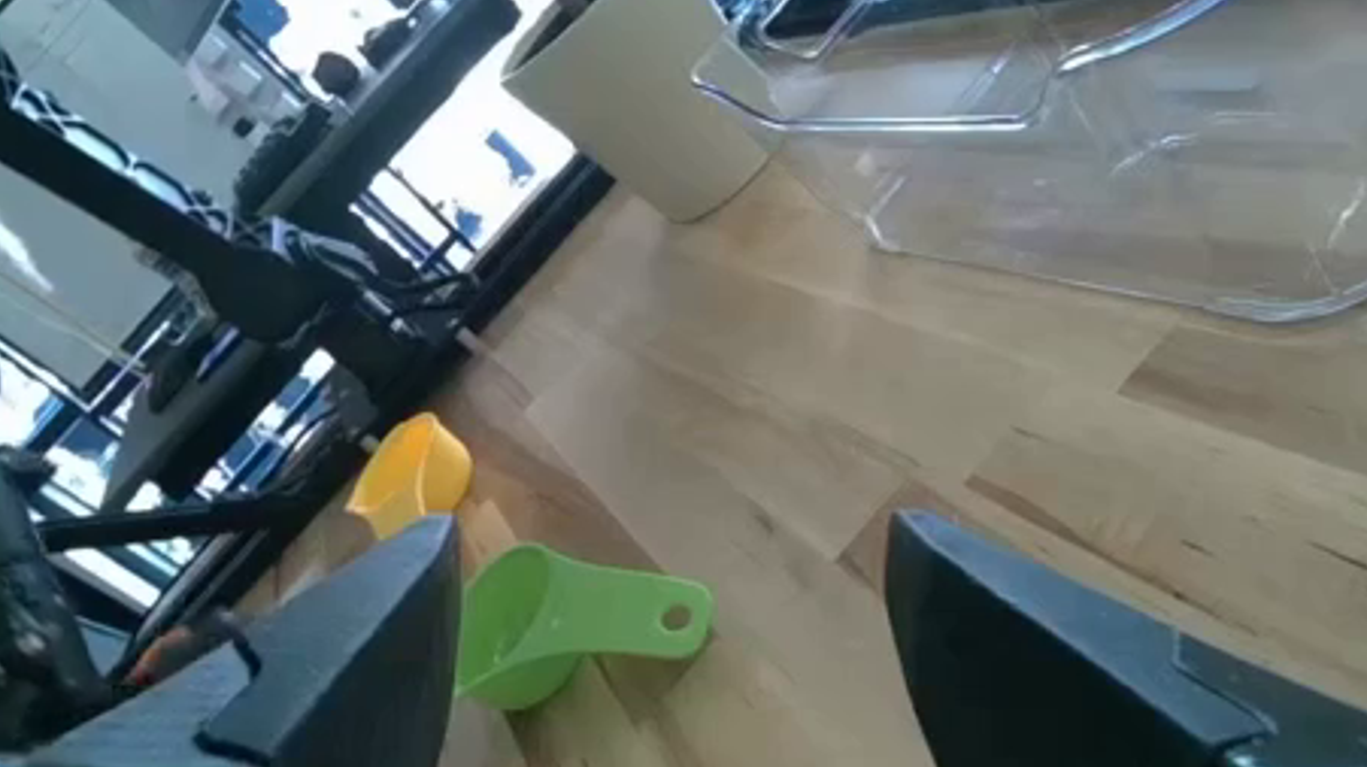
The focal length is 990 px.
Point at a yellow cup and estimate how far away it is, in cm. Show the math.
Location: (413, 477)
Endpoints: (371, 522), (457, 436)
Size in pixels = √((457 - 371)² + (522 - 436)²) = 122 px
Real size ≈ 7.3 cm
Depth = focal length · real size / size in pixels = 990 · 7.3 / 122 = 59.2 cm
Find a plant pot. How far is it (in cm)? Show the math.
Location: (595, 68)
Endpoints: (594, 159), (718, 9)
Size in pixels = √((718 - 594)² + (159 - 9)²) = 195 px
Real size ≈ 10.7 cm
Depth = focal length · real size / size in pixels = 990 · 10.7 / 195 = 54.3 cm
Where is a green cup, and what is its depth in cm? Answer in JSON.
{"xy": [556, 610], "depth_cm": 36.5}
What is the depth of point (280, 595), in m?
0.69
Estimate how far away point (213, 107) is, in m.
3.07
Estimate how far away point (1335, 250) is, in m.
0.27
